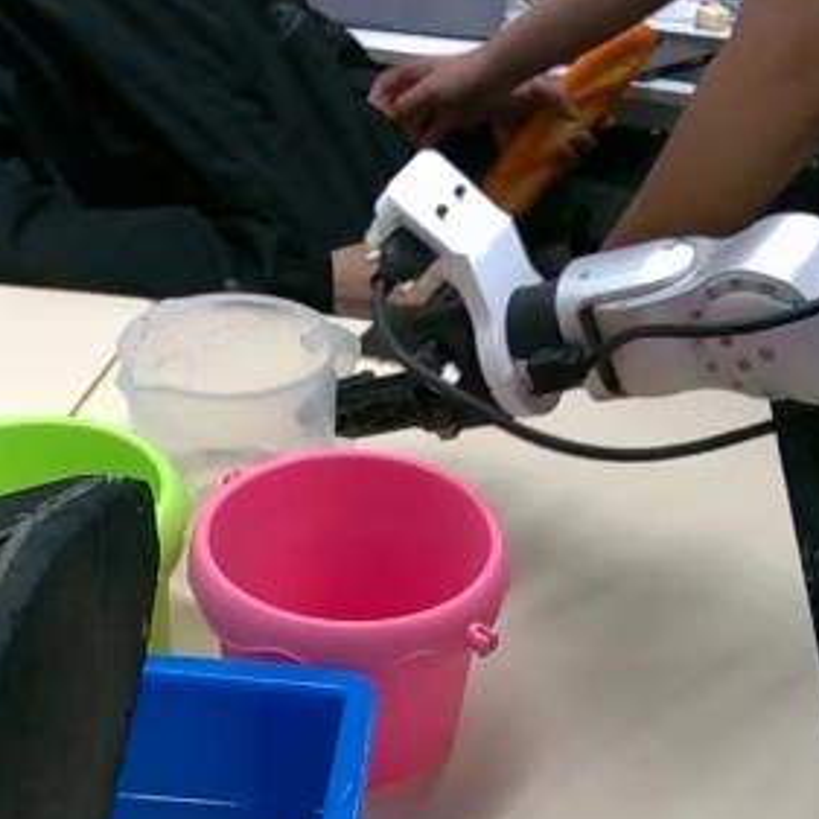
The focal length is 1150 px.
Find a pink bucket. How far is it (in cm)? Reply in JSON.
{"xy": [336, 561], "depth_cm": 44.9}
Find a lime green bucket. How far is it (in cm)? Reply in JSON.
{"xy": [1, 459], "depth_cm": 43.2}
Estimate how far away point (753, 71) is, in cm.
58.9
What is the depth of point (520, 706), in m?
0.453
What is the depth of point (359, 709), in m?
0.351
